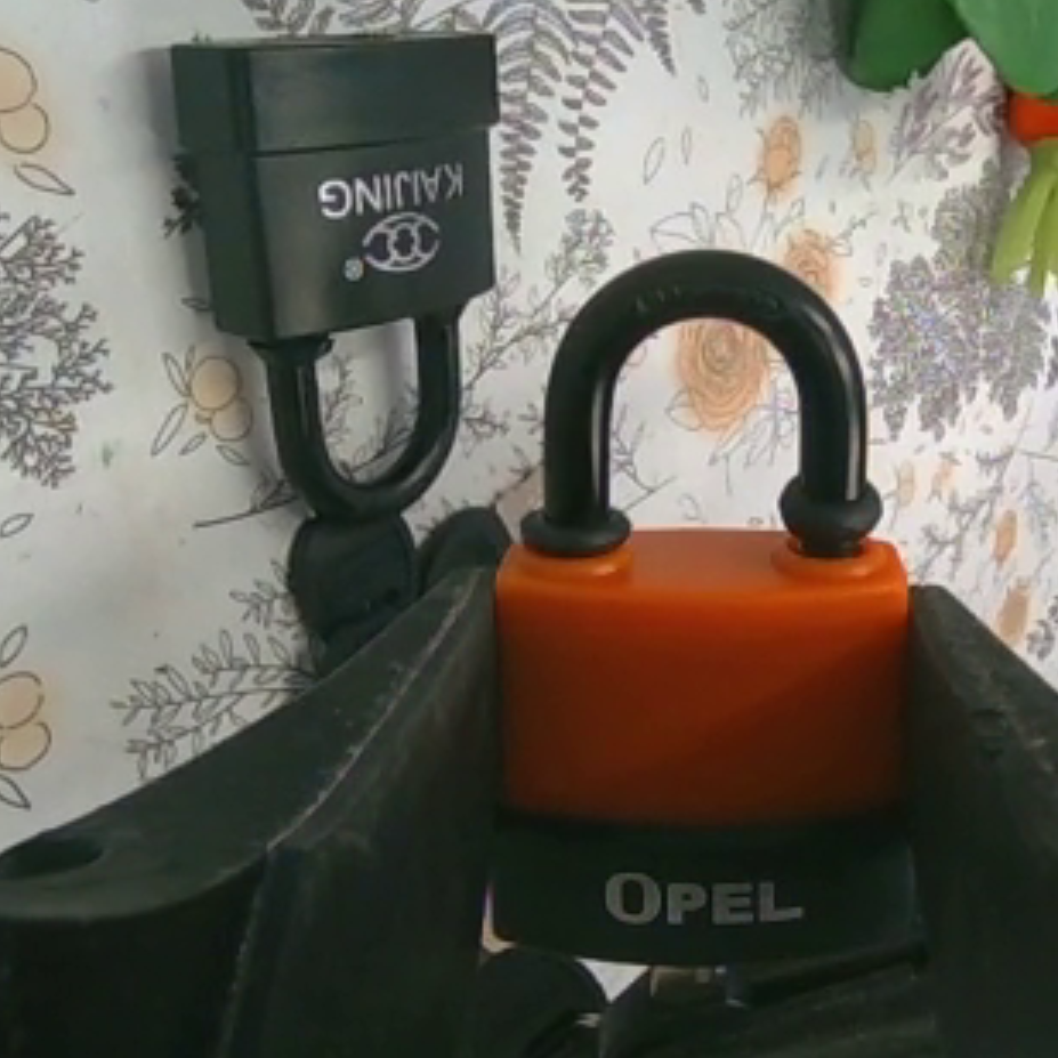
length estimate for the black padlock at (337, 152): 9 cm
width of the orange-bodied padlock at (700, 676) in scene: 4 cm
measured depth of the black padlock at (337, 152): 22 cm
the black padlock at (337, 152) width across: 5 cm
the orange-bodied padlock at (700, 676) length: 7 cm
